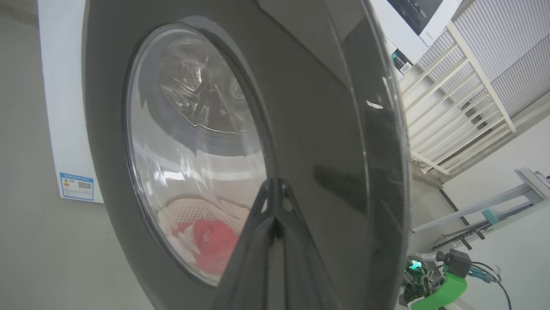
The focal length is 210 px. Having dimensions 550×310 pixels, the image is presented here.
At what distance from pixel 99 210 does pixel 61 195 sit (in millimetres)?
98

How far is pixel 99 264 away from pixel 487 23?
2230 millimetres

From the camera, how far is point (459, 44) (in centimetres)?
125.3

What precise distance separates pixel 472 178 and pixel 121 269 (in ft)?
9.324

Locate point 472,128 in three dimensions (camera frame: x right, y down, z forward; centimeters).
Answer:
(182.9, -33.8, 188.0)

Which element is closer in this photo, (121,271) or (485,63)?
(121,271)

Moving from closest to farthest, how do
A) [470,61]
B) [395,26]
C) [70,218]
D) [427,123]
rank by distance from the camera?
[395,26]
[70,218]
[470,61]
[427,123]

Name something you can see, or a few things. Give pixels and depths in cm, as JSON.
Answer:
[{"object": "white railing", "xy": [451, 99], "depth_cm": 162.8}]

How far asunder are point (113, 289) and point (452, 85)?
221.9 centimetres

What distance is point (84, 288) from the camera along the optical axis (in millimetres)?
469

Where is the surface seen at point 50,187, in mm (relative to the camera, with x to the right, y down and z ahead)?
(-608, 59, 531)

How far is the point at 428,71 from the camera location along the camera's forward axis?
1450 mm

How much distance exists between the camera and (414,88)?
1.547 metres

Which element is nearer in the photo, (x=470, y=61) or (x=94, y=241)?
(x=94, y=241)

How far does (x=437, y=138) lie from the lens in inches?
75.83

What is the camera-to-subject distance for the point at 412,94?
5.213 feet

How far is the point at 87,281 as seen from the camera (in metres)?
0.478

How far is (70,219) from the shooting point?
1.719ft
